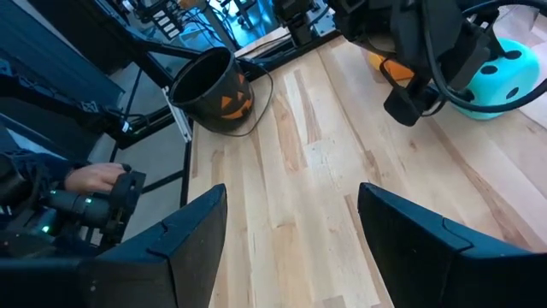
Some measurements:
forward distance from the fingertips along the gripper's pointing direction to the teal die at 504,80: 26 cm
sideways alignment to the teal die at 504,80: Right: 28 cm
